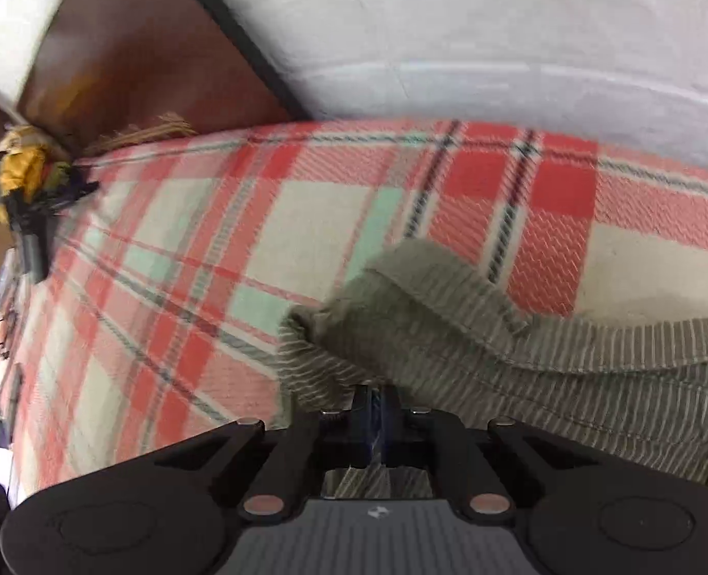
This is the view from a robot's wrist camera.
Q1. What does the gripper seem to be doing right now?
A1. It seems to be handling a piece of striped fabric, maybe to fold or move it.

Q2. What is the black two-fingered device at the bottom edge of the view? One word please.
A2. Gripper

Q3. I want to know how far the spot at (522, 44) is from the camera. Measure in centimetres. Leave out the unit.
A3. 17.4

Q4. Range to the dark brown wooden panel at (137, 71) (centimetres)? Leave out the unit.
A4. 31.2

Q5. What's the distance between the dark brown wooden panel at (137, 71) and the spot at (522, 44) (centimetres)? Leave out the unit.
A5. 35.8

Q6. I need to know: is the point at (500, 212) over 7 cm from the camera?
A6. yep

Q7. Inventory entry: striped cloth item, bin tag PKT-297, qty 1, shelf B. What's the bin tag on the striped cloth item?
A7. The bin tag is PKT-297.

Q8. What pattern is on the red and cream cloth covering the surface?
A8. plaid check

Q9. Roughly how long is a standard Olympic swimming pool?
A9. An Olympic swimming pool is 50 meters long.

